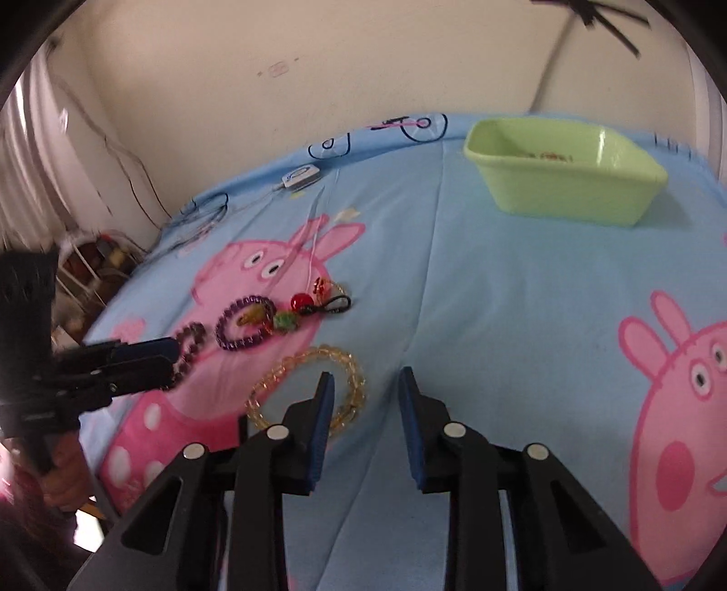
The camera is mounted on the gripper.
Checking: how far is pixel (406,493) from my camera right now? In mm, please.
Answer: 97 millimeters
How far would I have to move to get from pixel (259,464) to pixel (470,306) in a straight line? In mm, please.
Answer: 132 millimeters
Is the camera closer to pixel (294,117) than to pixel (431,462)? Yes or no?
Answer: no
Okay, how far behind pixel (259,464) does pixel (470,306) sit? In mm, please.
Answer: 88 millimeters
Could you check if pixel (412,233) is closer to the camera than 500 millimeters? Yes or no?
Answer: yes
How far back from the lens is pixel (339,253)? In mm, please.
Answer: 227 millimeters
